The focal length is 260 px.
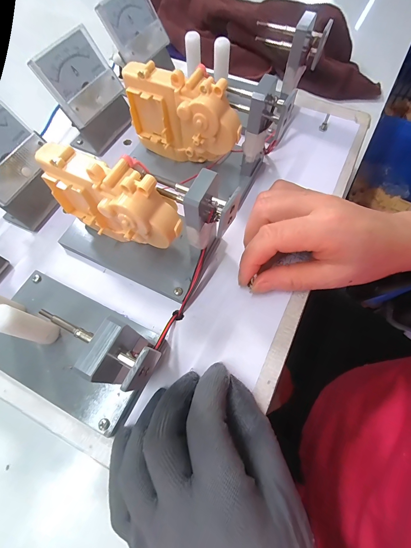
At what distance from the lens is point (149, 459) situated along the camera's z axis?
0.453ft

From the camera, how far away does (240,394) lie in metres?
0.17

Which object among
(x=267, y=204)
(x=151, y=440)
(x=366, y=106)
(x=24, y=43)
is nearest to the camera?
(x=151, y=440)

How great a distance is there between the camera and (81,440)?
0.17 meters

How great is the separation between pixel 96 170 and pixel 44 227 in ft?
0.39

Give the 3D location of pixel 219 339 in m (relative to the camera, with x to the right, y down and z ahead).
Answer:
(0.011, 0.049, 0.195)

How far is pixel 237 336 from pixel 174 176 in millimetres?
157

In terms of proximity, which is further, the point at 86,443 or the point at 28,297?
the point at 28,297

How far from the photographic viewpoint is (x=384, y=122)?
831 mm

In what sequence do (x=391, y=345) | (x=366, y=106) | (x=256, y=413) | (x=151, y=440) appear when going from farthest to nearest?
(x=391, y=345)
(x=366, y=106)
(x=256, y=413)
(x=151, y=440)

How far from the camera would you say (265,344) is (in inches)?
7.64

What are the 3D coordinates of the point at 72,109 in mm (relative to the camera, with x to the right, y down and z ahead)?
(-118, -147, 235)

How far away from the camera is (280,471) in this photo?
0.481 feet

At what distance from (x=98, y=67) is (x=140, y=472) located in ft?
1.07

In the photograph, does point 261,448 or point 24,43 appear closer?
point 261,448

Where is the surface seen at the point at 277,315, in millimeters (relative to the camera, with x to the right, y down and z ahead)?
(55, 31, 202)

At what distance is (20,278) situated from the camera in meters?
0.21

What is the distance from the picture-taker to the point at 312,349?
1.625ft

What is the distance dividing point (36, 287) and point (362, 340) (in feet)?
1.67

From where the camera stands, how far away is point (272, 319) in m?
0.20

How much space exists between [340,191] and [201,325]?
184 mm

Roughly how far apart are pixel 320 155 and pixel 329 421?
0.29m
